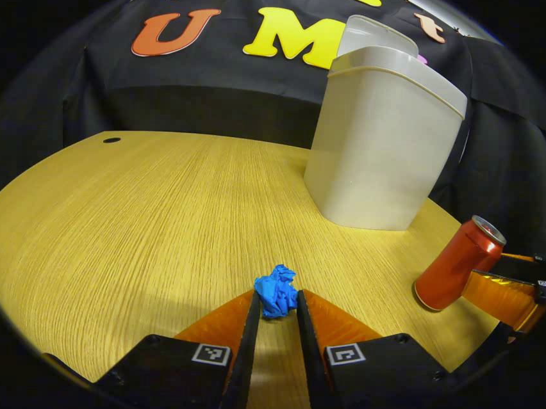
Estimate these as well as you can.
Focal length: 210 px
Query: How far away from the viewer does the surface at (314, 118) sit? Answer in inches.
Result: 21.9 in
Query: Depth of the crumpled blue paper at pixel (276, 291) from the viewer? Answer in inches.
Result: 5.1 in
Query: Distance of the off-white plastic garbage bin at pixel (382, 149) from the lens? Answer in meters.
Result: 0.198 m
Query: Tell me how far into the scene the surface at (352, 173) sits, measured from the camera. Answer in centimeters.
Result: 21.9 cm
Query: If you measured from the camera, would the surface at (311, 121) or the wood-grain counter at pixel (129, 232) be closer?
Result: the wood-grain counter at pixel (129, 232)
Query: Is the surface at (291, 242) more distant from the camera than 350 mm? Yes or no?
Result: no
